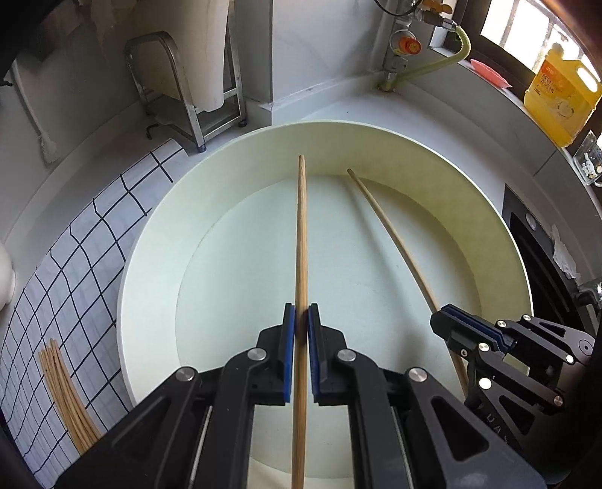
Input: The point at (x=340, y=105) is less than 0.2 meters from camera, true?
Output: nope
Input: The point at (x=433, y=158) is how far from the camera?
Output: Its depth is about 167 millimeters.
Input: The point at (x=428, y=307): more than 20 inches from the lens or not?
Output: nope
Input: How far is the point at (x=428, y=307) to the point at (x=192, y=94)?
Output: Looks like 297 millimeters.
